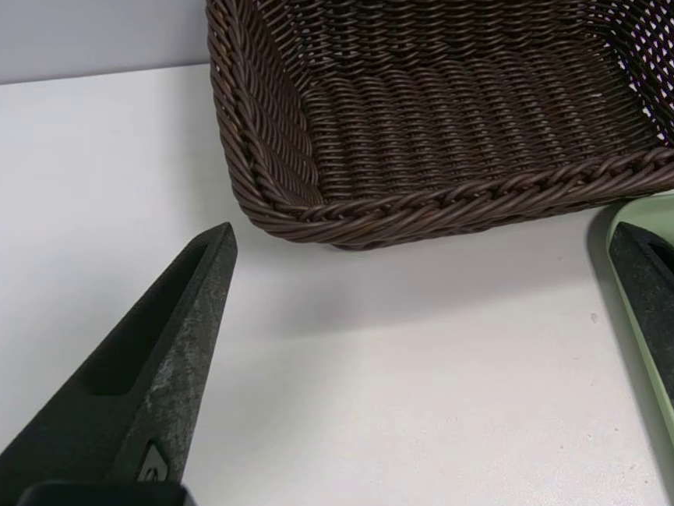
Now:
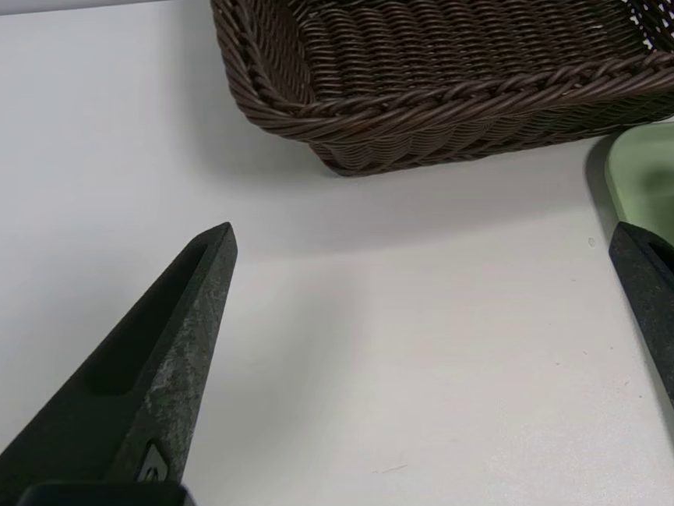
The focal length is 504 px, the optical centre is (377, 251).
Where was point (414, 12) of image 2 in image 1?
[416, 81]
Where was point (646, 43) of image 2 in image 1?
[645, 111]
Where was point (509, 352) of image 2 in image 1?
[513, 436]
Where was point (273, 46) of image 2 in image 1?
[276, 129]
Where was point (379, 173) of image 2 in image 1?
[381, 246]
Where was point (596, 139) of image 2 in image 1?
[598, 210]
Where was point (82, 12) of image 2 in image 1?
[86, 78]
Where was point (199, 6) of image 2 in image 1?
[201, 75]
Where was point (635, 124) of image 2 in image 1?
[636, 196]
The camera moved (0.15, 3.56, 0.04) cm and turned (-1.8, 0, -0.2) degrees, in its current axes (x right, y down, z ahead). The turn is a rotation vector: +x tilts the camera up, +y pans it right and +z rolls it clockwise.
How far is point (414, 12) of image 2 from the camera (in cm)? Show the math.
Match in image 1: (416, 81)
Lens distortion: small
Corrected for the turn = (416, 81) rotated by (1.8, 0, 0.2) degrees = (417, 63)
Shift in y = 63 - 12 = 51 px
Pixels from centre = 63 - 251 = -188 px
Depth = (focal length * move down - pixels from centre * move ahead) / shift = (504 * 3.56 - (-188) * 0.04) / 51 = (1794.24 - (-7.52)) / 51 = 1801.76 / 51 = 35.3 cm
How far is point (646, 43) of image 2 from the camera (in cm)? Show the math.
Match in image 1: (645, 111)
Lens distortion: small
Corrected for the turn = (645, 111) rotated by (1.8, 0, 0.2) degrees = (648, 95)
Shift in y = 95 - 43 = 52 px
Pixels from centre = 95 - 251 = -156 px
Depth = (focal length * move down - pixels from centre * move ahead) / shift = (504 * 3.56 - (-156) * 0.04) / 52 = (1794.24 - (-6.24)) / 52 = 1800.48 / 52 = 34.6 cm
